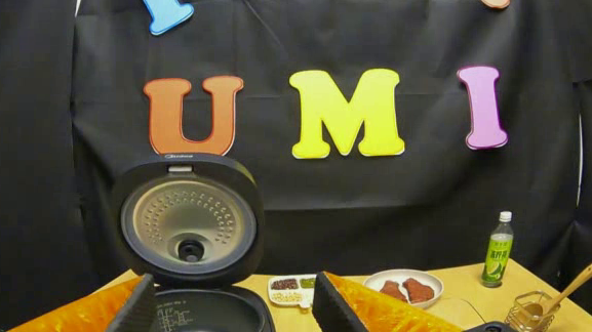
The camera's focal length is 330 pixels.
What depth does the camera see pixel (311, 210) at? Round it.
Approximately 39 inches.
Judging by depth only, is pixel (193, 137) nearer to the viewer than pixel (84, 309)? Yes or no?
No.
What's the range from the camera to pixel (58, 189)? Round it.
Approximately 33 inches.
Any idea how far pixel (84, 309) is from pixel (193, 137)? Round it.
Approximately 36 inches.
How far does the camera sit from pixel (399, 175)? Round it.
Approximately 39 inches.
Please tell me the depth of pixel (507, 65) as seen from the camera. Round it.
Approximately 36 inches.
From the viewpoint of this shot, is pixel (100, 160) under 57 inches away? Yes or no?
Yes.
